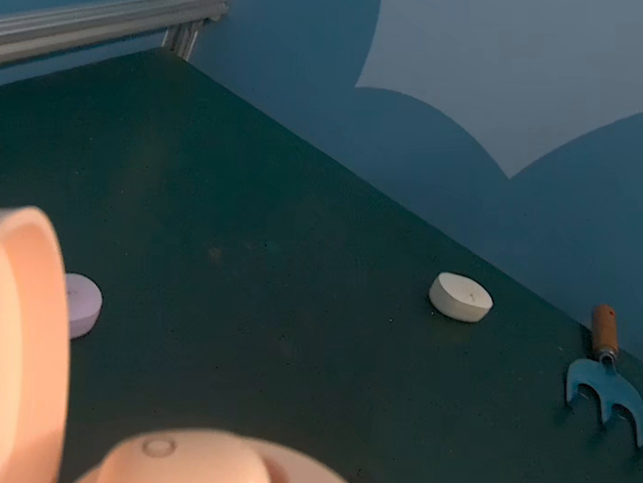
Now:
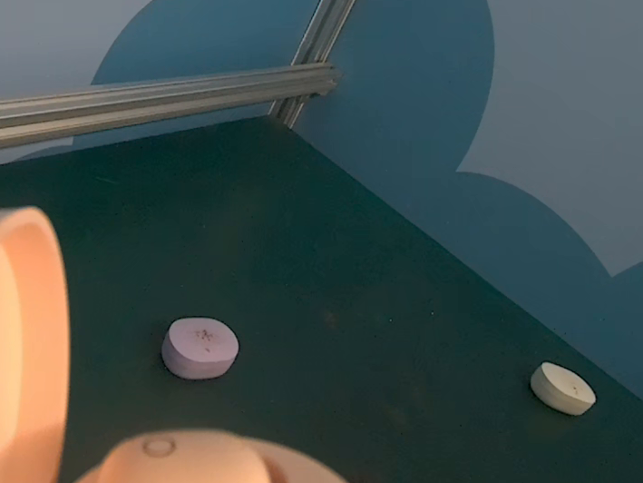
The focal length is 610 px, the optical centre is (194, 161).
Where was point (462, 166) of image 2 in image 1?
[360, 82]
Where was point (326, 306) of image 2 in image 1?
[214, 242]
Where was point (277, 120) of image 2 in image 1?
[171, 52]
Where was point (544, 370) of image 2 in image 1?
[442, 281]
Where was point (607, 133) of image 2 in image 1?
[496, 32]
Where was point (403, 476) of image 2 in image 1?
[289, 412]
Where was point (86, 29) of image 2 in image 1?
out of view
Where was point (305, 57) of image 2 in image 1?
out of view
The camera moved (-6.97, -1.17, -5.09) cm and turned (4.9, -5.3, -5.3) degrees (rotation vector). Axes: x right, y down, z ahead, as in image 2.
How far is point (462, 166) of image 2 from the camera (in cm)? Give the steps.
Same point in image 1: (360, 82)
Lens distortion: small
Corrected for the turn = (360, 82) rotated by (-4.9, 5.3, 5.3) degrees = (425, 152)
Disparity in x = 425 - 462 = -37 px
Pixels from centre = 425 - 194 = 231 px
Depth = (focal length × move right - pixels from centre × move ahead) / disparity = (610 × (-6.97) - 231 × (-5.09)) / (-37) = (-4251.7 - (-1175.79)) / (-37) = -3075.91 / (-37) = 83.1 cm
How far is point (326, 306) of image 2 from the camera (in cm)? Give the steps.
Same point in image 1: (214, 242)
Lens distortion: small, but non-square pixels can throw off triangulation
Depth by eye ≈ 60.3 cm
